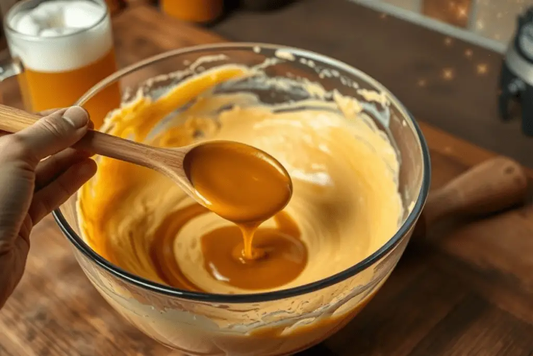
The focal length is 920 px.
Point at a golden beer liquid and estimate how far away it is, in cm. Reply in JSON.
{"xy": [72, 88], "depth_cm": 74.5}
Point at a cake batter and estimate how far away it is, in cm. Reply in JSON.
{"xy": [211, 242], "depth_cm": 65.3}
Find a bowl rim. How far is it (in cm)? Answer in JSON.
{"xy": [276, 293], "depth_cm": 50.4}
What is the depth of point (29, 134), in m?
0.528
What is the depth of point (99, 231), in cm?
63.5
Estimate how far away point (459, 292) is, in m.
0.622
